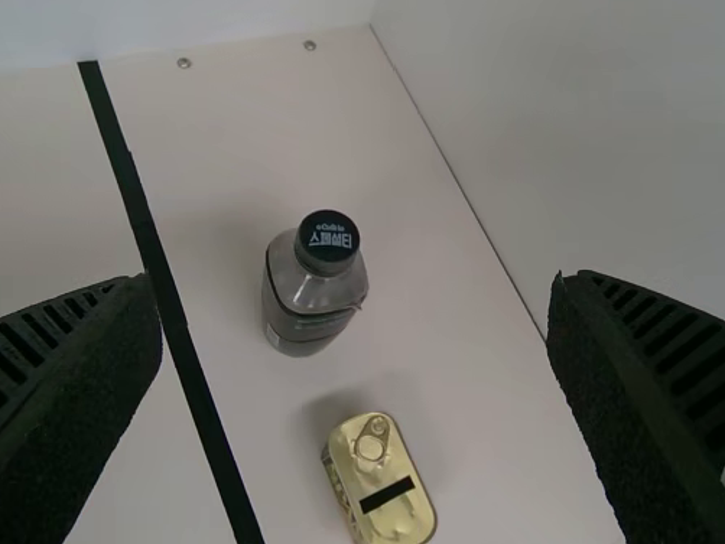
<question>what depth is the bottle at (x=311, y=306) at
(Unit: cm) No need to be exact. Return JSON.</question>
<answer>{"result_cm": 38}</answer>
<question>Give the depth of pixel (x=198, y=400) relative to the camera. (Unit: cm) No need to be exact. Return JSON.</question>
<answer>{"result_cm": 46}</answer>
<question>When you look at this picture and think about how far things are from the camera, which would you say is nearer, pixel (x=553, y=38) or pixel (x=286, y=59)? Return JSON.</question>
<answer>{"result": "pixel (x=553, y=38)"}</answer>
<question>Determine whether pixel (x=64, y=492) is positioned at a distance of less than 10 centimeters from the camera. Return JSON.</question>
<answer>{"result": true}</answer>
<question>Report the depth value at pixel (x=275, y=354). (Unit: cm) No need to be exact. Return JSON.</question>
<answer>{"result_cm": 49}</answer>
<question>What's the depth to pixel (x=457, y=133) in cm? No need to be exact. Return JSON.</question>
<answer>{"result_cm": 59}</answer>
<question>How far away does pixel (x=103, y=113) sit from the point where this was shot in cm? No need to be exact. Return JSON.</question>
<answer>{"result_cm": 54}</answer>
